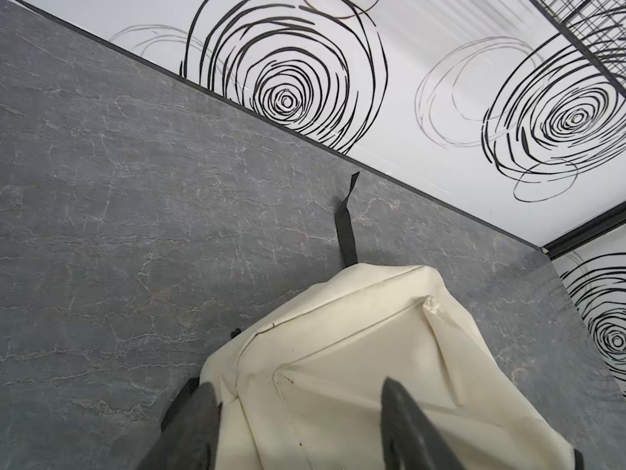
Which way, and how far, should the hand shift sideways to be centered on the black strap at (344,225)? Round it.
6 centimeters to the right
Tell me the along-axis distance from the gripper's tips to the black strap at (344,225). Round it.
35 centimeters
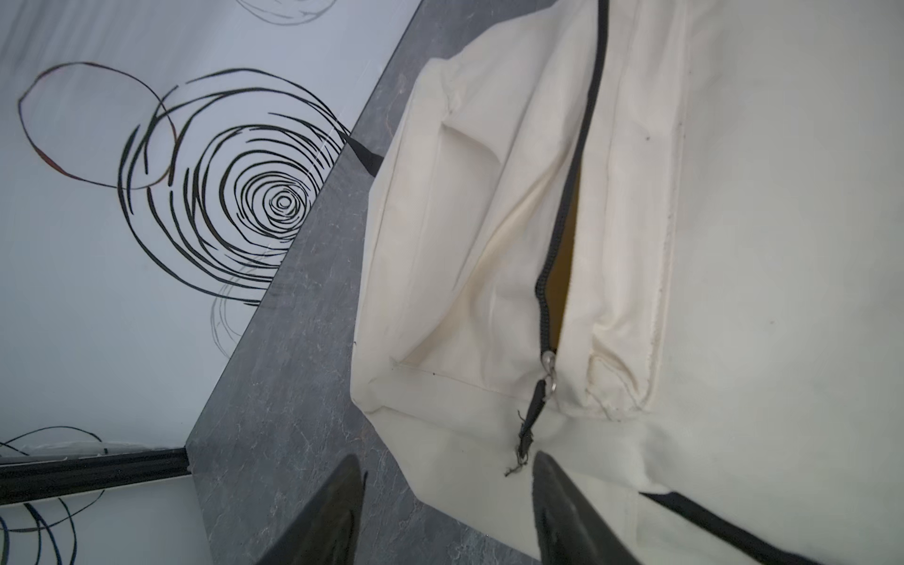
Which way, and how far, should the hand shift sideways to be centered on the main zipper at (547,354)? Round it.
5 centimeters to the right
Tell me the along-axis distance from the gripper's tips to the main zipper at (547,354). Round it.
6 centimeters
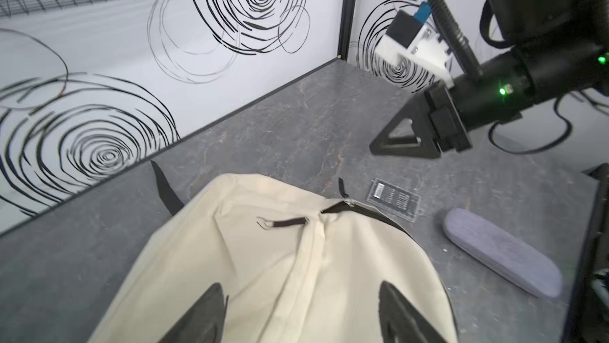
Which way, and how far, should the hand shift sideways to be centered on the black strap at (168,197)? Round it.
27 centimeters to the left
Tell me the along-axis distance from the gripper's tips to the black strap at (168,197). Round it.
31 centimeters
